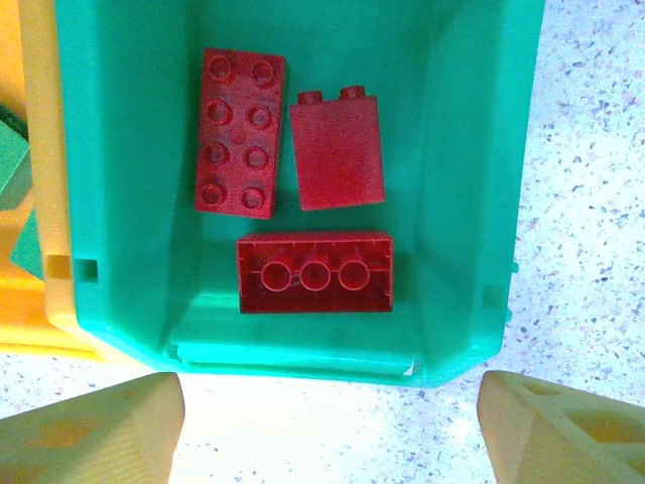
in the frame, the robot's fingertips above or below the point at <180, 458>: above
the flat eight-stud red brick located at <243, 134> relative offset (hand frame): 33 millimetres left, 43 millimetres up and 88 millimetres forward
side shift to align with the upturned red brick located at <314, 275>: 5 millimetres left
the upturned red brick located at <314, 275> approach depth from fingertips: 74 millimetres
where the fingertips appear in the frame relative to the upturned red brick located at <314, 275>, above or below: below
